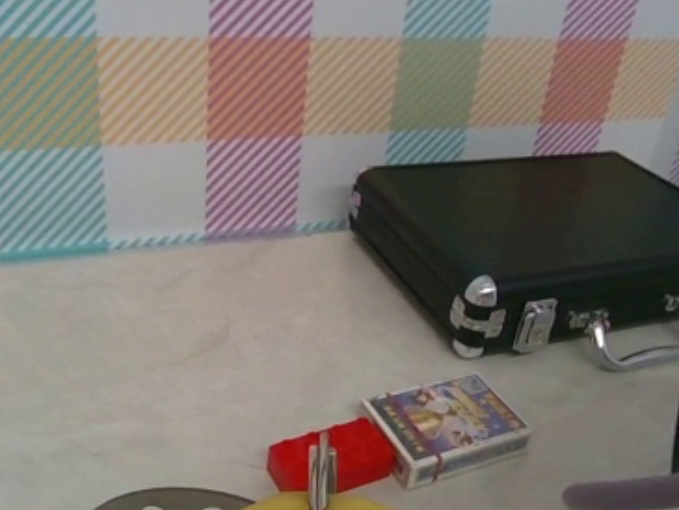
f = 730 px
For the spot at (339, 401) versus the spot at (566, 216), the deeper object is the spot at (566, 216).
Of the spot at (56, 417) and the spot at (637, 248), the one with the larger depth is the spot at (637, 248).
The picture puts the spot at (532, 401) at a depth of 49.0 centimetres.
